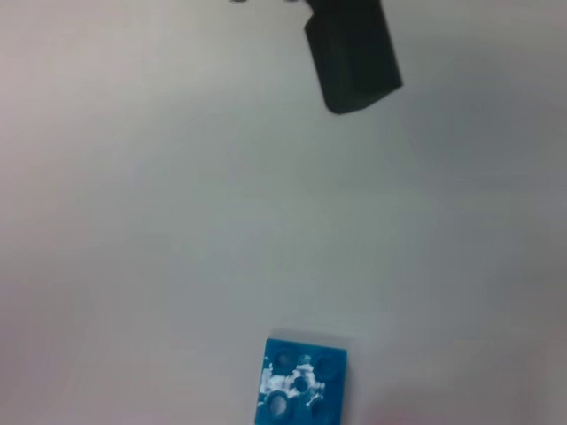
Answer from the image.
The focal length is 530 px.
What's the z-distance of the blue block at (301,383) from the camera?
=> about 0.199 m
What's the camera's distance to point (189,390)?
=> about 0.205 m
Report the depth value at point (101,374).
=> about 0.208 m
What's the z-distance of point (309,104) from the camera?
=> about 0.246 m
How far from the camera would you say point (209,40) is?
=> about 0.258 m
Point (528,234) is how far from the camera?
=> about 0.224 m
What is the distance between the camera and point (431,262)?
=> about 0.221 m
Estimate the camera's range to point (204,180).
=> about 0.234 m
